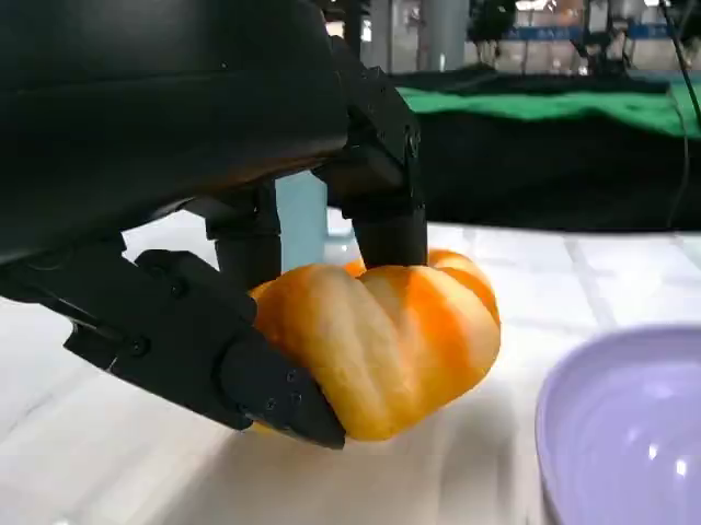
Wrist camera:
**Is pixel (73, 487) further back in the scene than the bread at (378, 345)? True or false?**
True.

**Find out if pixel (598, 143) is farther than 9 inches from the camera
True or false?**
True.

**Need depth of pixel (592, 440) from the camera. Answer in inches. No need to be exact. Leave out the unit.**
6

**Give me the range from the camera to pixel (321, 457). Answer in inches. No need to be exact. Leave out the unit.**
7

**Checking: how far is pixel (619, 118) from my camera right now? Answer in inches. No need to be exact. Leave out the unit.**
21

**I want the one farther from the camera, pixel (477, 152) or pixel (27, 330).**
pixel (477, 152)

